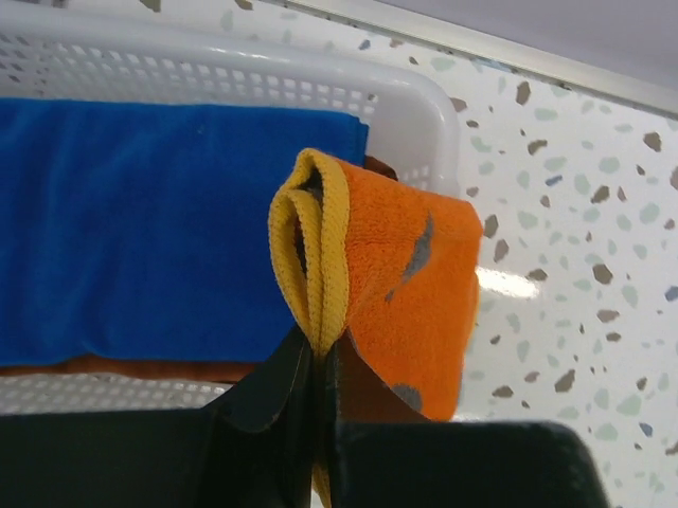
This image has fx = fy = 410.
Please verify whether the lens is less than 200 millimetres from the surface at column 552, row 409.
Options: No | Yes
No
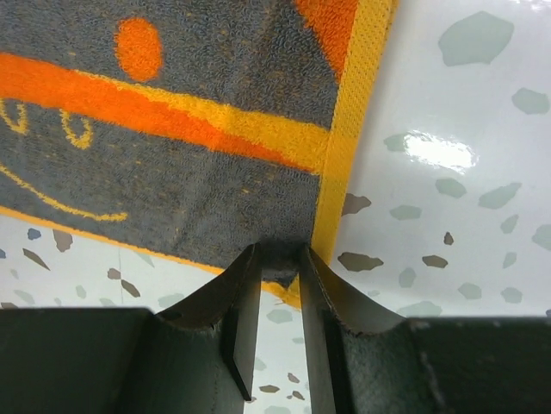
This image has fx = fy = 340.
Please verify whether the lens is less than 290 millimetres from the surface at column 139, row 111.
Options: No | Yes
Yes
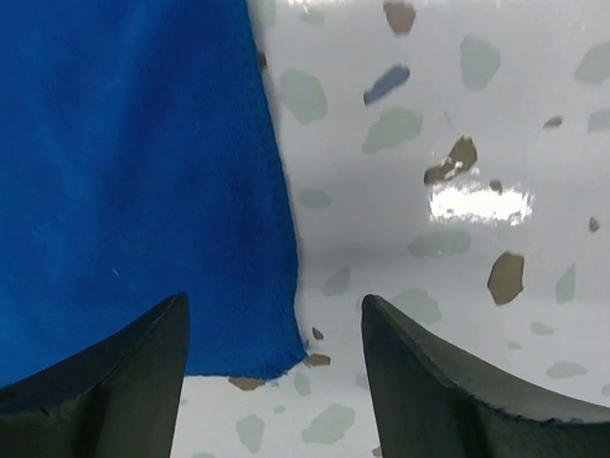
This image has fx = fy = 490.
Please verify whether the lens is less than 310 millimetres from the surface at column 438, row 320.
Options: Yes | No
Yes
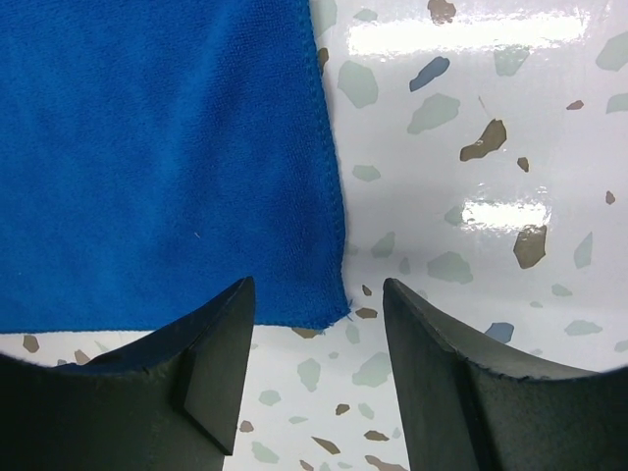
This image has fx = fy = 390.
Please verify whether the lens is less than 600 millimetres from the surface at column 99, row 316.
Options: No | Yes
Yes
